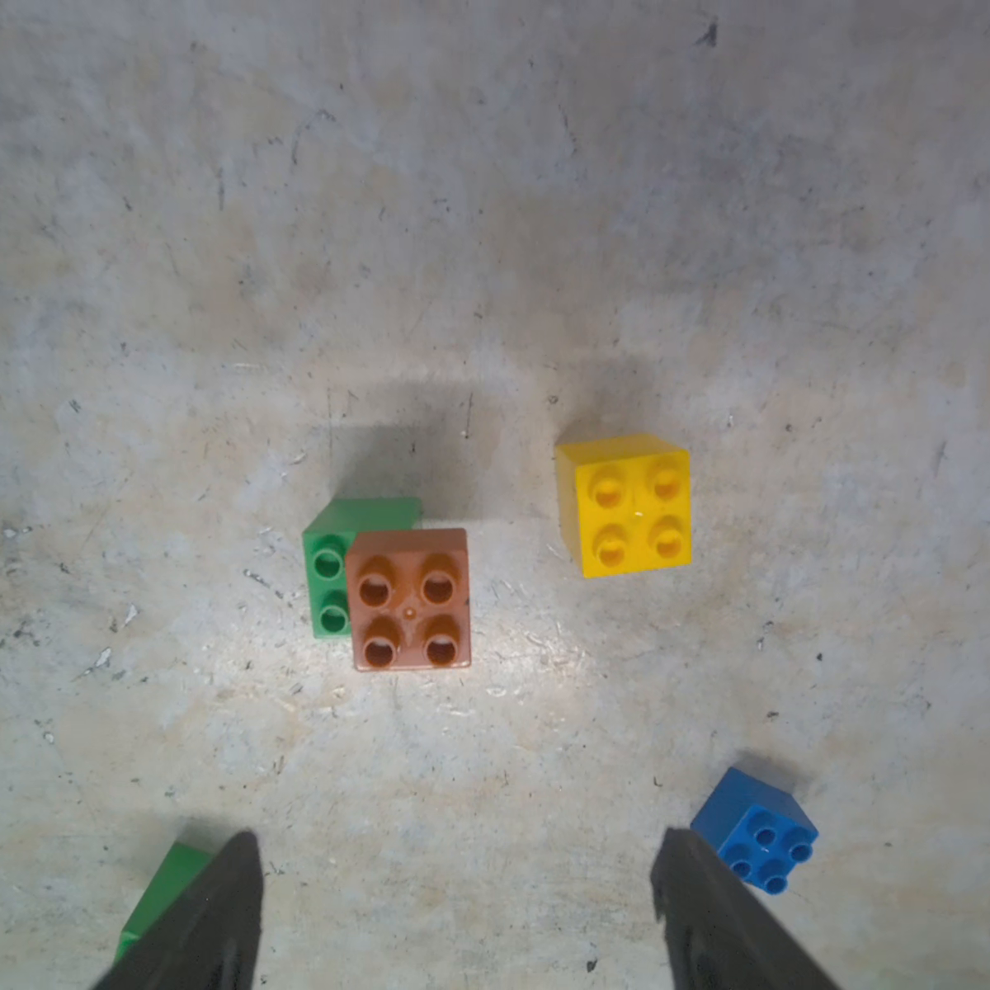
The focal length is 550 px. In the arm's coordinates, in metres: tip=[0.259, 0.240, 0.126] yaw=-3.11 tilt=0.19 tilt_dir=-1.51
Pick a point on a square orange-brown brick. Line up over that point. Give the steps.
Square orange-brown brick: at (404, 565)
Spot straight below the gripper: (474, 663)
Error right in the image ≈ -0.018 m
Error up in the image ≈ 0.027 m
Image right, in the arm's axes = (cos(yaw), sin(yaw)) = (cos(-3.11), sin(-3.11)) = (-1.000, -0.032)
Image up, in the arm's axes = (-sin(yaw), cos(yaw)) = (0.032, -1.000)
Move = error right × image right + error up × image up = -0.018 × (-1.000, -0.032) + 0.027 × (0.032, -1.000) = (0.019, -0.026) m
Target = tip + move = (0.259, 0.240) + (0.019, -0.026) = (0.278, 0.214) m
Distance to move = √(0.019² + (-0.026)²) = 0.032 m
Already lined up (within 0.02 m)? 0.032 ≥ 0.02, so no
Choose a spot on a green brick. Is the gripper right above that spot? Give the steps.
Green brick: at (349, 524)
Spot straight below the gripper: (474, 663)
Error right in the image ≈ -0.038 m
Error up in the image ≈ 0.030 m
Image right, in the arm's axes = (cos(yaw), sin(yaw)) = (cos(-3.11), sin(-3.11)) = (-1.000, -0.032)
Image up, in the arm's axes = (-sin(yaw), cos(yaw)) = (0.032, -1.000)
Move = error right × image right + error up × image up = -0.038 × (-1.000, -0.032) + 0.030 × (0.032, -1.000) = (0.039, -0.029) m
Target = tip + move = (0.259, 0.240) + (0.039, -0.029) = (0.298, 0.211) m
Distance to move = √(0.039² + (-0.029)²) = 0.049 m
Lined up (within 0.02 m)? 0.049 ≥ 0.02, so no
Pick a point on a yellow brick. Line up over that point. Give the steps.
Yellow brick: at (624, 489)
Spot straight below the gripper: (474, 663)
Error right in the image ≈ 0.041 m
Error up in the image ≈ 0.042 m
Image right, in the arm's axes = (cos(yaw), sin(yaw)) = (cos(-3.11), sin(-3.11)) = (-1.000, -0.032)
Image up, in the arm's axes = (-sin(yaw), cos(yaw)) = (0.032, -1.000)
Move = error right × image right + error up × image up = 0.041 × (-1.000, -0.032) + 0.042 × (0.032, -1.000) = (-0.040, -0.043) m
Target = tip + move = (0.259, 0.240) + (-0.040, -0.043) = (0.219, 0.197) m
Distance to move = √((-0.040)² + (-0.043)²) = 0.059 m
Already lined up (within 0.02 m)? 0.059 ≥ 0.02, so no
